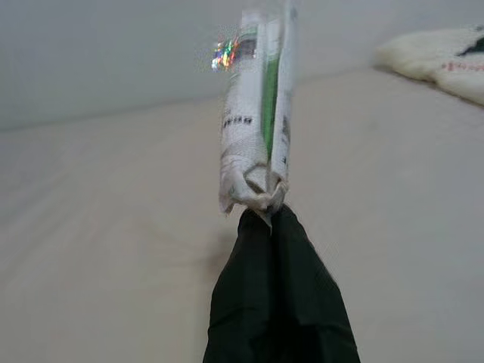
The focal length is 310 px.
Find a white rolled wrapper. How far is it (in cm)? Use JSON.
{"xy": [257, 128], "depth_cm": 12.2}
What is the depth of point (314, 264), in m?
0.074
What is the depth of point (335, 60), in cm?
85.0
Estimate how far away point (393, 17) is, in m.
0.826
